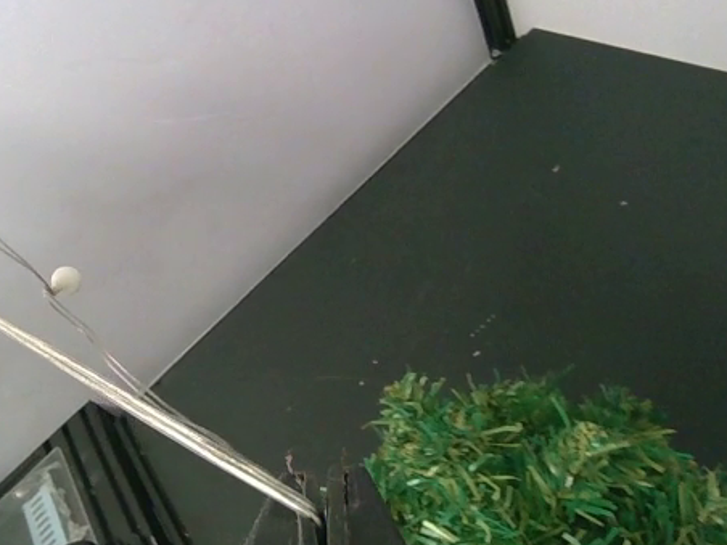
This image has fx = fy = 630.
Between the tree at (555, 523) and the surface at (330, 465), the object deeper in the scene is the surface at (330, 465).
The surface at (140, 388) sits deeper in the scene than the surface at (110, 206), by 11 cm.
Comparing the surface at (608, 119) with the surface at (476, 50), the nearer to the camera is the surface at (608, 119).
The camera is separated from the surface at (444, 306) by 64 cm.
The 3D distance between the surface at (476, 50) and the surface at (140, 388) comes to 64 cm.
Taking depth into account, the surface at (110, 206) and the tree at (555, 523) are 57 cm apart.
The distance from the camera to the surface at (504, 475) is 25 cm.
